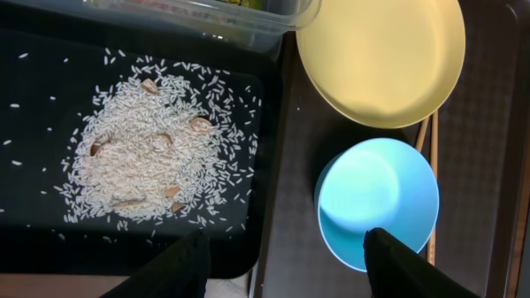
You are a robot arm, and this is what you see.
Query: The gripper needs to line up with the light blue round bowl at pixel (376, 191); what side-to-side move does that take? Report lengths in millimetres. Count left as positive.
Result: -96
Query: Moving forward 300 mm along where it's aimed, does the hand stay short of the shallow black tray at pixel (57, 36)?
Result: no
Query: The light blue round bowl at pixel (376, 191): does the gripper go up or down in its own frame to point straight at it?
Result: down
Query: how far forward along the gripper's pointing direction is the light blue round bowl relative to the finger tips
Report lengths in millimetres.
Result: 178
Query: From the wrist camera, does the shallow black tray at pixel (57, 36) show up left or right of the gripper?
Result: left
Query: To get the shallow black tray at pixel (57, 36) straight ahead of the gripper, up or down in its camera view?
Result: up
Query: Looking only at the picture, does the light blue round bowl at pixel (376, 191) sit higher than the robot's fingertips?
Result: yes
